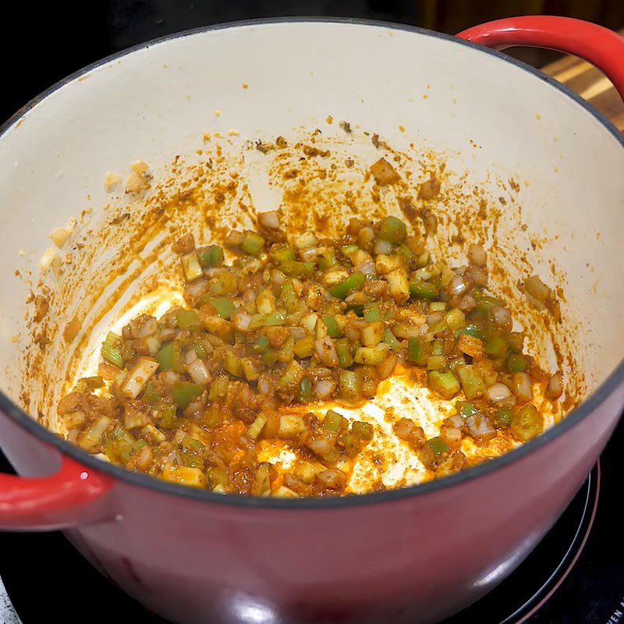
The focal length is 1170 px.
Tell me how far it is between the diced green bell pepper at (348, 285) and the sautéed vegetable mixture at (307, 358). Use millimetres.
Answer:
Straight line: 36 millimetres.
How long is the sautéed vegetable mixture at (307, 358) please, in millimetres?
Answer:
Maybe 199 millimetres.
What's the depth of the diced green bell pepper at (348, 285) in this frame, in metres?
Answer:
Its depth is about 0.480 metres.
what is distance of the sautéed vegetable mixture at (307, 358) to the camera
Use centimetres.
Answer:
Maybe 46.6 centimetres.
